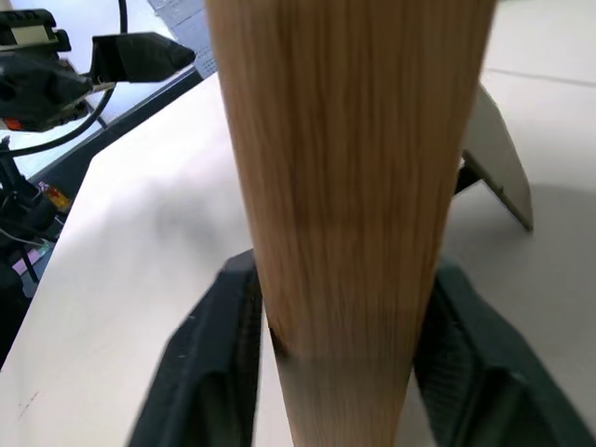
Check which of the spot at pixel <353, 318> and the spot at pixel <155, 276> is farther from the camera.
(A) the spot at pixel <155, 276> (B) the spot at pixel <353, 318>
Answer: A
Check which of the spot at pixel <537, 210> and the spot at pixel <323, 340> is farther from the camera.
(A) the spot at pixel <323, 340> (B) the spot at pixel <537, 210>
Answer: B
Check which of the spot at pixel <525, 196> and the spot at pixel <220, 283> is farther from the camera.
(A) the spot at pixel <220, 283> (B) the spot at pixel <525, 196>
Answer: B
